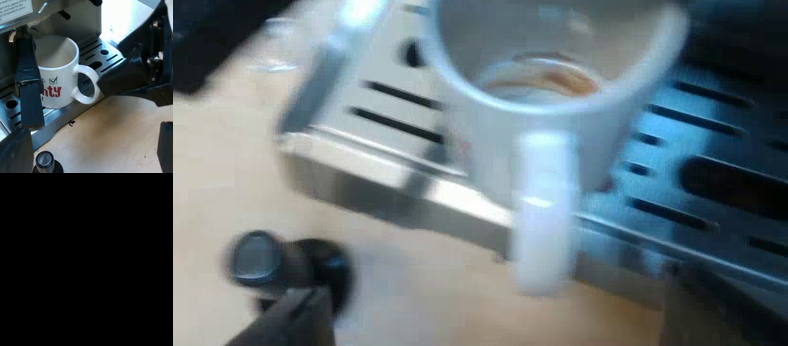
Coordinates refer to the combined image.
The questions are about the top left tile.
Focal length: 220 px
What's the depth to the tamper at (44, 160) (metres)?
0.296 metres

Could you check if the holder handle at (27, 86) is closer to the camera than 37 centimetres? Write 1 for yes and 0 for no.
1

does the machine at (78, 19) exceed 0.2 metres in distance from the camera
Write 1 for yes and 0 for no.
1

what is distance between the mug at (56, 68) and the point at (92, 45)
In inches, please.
8.0 inches

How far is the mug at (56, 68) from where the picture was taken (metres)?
0.302 metres

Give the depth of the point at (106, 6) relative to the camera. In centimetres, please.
71.4 centimetres

